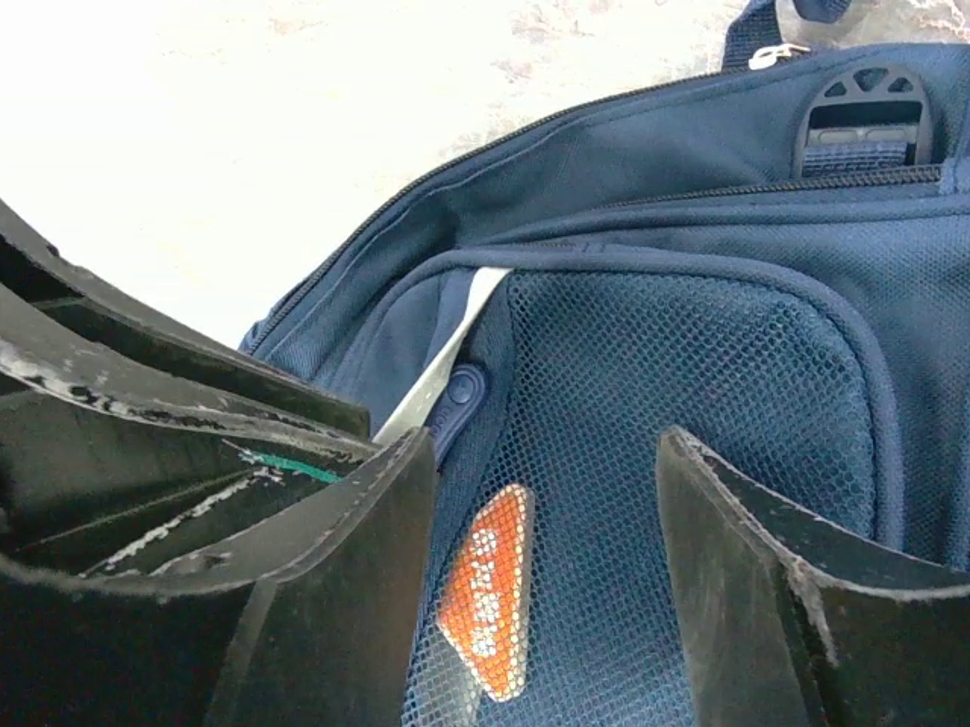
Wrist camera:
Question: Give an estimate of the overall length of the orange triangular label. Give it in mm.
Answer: 46

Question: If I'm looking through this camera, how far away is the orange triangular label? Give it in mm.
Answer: 171

